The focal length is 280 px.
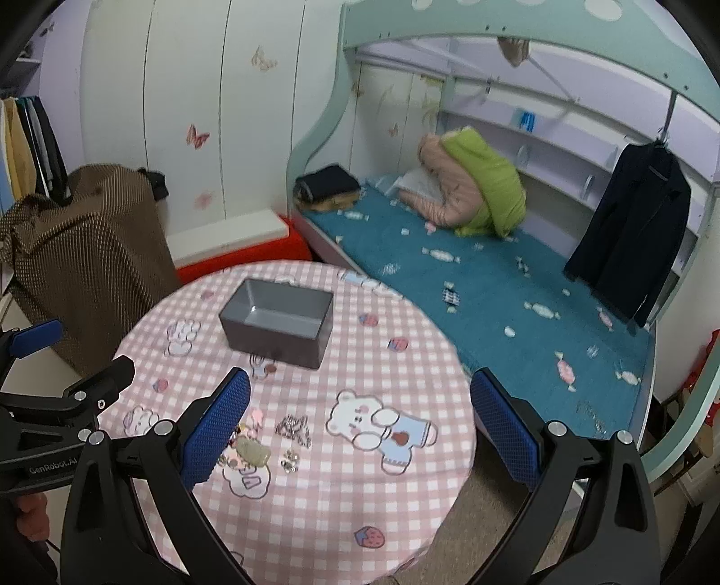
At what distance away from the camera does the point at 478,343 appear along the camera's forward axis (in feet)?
2.62

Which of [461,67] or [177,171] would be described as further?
[461,67]

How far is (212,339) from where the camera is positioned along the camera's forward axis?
391 millimetres

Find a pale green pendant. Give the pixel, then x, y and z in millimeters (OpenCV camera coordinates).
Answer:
[251,451], at (-124, 182, 265)

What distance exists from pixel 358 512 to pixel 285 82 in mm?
1638

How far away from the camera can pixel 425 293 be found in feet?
3.18

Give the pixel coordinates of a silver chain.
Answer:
(294, 426)

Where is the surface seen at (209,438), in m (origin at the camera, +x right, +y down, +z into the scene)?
(-0.051, 0.050, 0.076)

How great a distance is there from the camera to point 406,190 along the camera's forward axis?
1.51 meters

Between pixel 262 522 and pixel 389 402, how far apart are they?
0.723 ft

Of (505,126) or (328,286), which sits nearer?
(328,286)

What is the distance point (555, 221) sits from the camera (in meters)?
1.34

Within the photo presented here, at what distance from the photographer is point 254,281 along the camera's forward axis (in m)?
0.41

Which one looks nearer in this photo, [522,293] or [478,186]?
[522,293]

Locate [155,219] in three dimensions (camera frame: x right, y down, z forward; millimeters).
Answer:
(-793, -286, 842)

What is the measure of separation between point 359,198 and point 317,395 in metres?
1.36

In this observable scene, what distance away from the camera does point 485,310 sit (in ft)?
3.02

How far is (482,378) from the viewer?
0.332 feet

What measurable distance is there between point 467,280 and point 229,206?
126.9 cm
